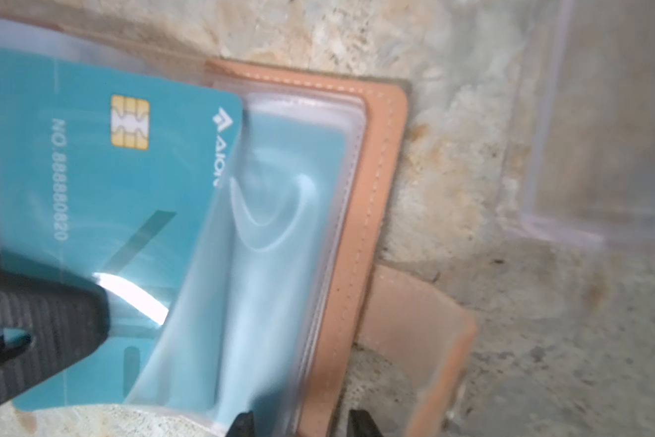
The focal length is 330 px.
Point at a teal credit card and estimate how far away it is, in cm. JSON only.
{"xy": [114, 146], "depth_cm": 8.3}
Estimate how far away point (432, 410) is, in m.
0.093
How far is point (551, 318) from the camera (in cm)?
8.4
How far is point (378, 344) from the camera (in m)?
0.095
